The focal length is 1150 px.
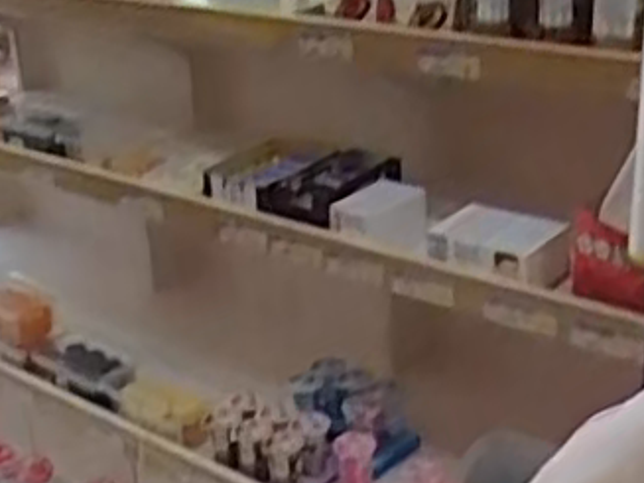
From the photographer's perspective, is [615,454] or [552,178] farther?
[552,178]

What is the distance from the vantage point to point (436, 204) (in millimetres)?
1656

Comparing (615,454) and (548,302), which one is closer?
(615,454)

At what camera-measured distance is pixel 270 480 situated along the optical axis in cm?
180.8

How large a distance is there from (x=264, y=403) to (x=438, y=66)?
63.8 centimetres

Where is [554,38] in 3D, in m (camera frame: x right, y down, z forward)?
(0.307, -0.270, 1.562)

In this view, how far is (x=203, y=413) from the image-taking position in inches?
75.77

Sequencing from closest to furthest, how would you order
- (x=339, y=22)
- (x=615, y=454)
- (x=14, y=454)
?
(x=615, y=454) → (x=339, y=22) → (x=14, y=454)

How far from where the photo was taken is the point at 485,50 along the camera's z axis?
1.550 metres

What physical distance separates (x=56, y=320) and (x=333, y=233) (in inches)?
28.30

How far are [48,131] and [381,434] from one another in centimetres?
85.9

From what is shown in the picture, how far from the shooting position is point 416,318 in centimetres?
205.7

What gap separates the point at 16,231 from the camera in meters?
2.759

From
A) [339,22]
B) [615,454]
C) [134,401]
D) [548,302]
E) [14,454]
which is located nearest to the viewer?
[615,454]

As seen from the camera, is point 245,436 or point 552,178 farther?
point 245,436

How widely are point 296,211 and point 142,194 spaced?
326 mm

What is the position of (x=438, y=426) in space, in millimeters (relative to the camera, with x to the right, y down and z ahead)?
(211, 340, 2154)

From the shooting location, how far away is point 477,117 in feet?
5.212

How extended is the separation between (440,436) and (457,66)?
2.704 ft

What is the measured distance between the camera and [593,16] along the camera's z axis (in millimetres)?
1504

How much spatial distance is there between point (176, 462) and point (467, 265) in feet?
2.015

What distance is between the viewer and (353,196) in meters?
1.768

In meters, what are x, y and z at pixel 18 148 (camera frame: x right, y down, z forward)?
(-0.595, -0.182, 2.209)
